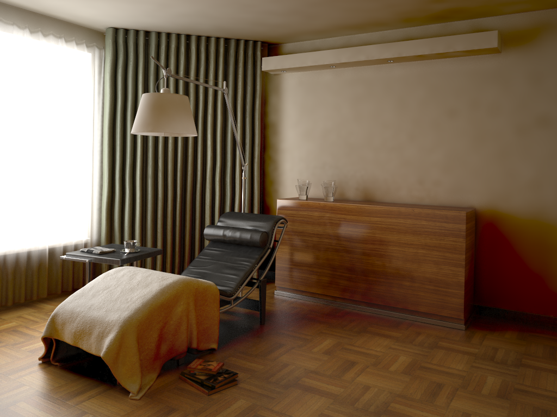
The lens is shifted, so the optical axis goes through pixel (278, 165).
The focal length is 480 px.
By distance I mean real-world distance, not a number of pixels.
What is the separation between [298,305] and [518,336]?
5.62 ft

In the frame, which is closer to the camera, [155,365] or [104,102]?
[155,365]

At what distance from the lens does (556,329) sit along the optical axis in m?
3.68

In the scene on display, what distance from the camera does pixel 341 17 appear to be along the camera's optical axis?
13.3ft

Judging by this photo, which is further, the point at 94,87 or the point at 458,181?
the point at 94,87

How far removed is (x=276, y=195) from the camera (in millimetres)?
5010

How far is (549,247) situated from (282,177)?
2467mm

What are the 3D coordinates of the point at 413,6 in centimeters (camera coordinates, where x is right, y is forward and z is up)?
(105, 373, 123)

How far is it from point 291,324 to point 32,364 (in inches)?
69.2

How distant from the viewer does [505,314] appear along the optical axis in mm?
3865

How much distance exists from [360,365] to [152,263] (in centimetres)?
240

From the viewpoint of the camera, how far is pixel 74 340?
2665 mm

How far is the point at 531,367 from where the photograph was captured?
9.72 feet

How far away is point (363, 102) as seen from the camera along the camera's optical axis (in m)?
4.52

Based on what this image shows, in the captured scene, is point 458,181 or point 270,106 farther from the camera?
point 270,106

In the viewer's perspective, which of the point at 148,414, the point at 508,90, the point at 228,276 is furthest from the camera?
the point at 508,90

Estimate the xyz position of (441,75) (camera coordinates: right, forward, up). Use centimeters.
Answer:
(141, 415, 77)

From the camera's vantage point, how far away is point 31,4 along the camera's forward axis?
388cm

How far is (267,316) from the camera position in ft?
12.6

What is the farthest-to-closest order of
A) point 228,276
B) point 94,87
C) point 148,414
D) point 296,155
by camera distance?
point 296,155 → point 94,87 → point 228,276 → point 148,414

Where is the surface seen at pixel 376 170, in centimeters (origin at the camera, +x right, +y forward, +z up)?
(90, 445, -5)

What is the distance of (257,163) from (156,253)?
4.88ft

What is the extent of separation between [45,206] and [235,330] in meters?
1.98
